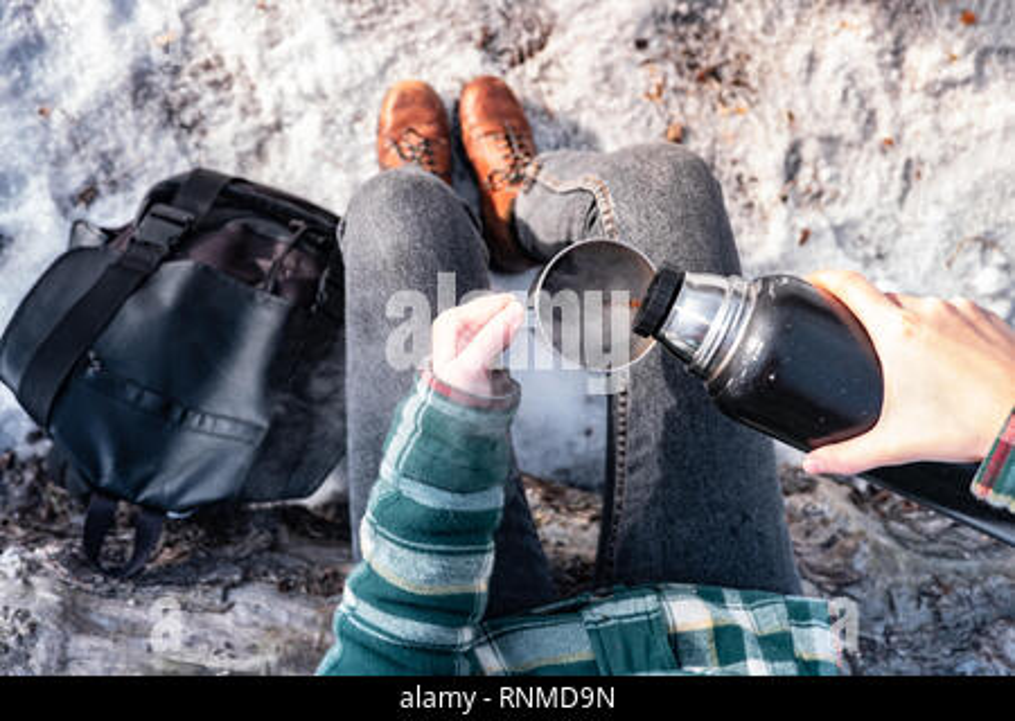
closest to cam between the gray pant leg at (668, 411) and the thermos lid?
The thermos lid.
Which is farther out, the metal camping cup or the brown leather boot at (497, 163)?
The brown leather boot.
Compared with the green striped sleeve at (425, 541), is the spot at (912, 163) farther from the camera?
Yes.
What's the distance to the spot at (998, 255) from the camera position? In millimeters, please. A rough figure will do. Don't use digits.
One thousand one hundred four millimetres.
what depth is the spot at (934, 3) at
In millimeters, please. A rough figure will do. Don't use digits.
One thousand eighty millimetres.
Estimate the distance from the camera to the spot at (192, 239). In millimeters, please. A rough figure will do. Don't use digits.
Nine hundred eighteen millimetres.
